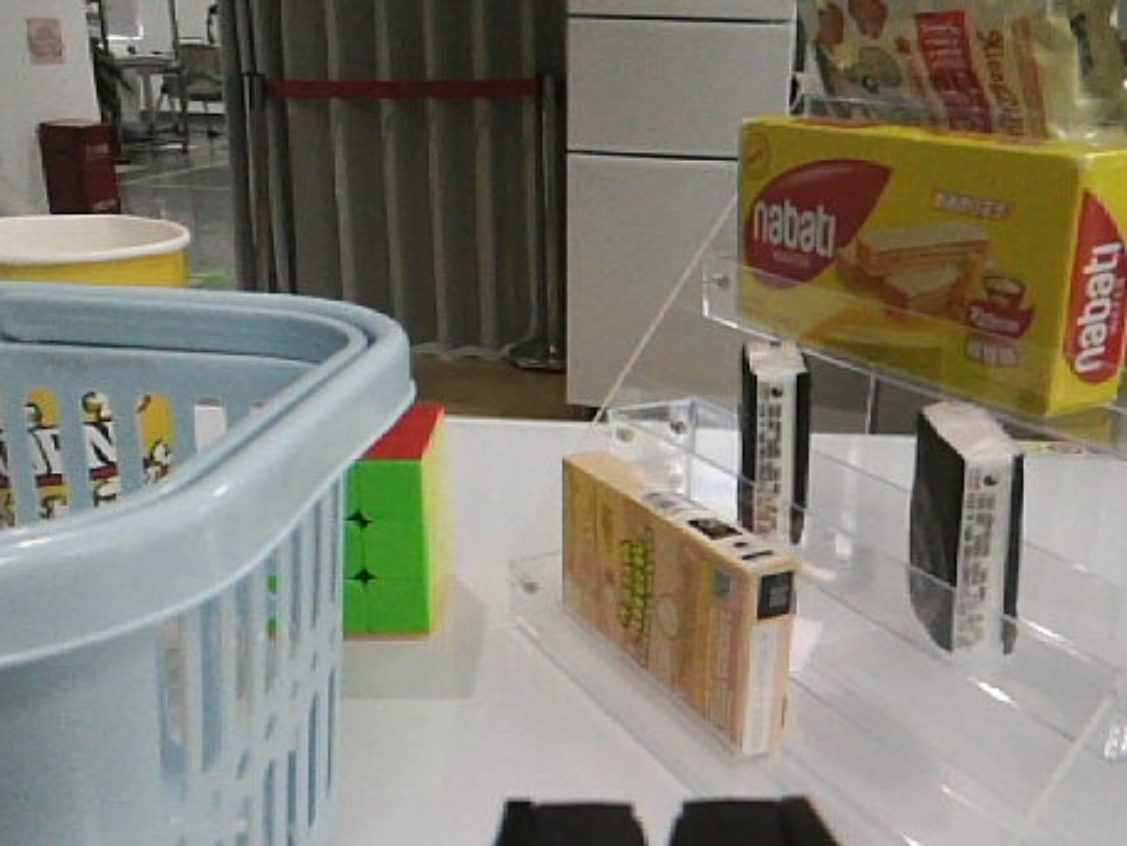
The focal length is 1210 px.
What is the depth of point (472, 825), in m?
0.448
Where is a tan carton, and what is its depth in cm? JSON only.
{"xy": [679, 593], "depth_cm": 49.4}
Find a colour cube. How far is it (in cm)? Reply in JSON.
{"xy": [400, 519], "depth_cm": 55.4}
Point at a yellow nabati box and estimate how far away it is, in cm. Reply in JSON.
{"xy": [938, 235], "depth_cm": 45.9}
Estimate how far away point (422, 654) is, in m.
0.566
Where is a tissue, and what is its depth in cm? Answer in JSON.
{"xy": [970, 529], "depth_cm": 39.5}
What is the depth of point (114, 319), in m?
0.393
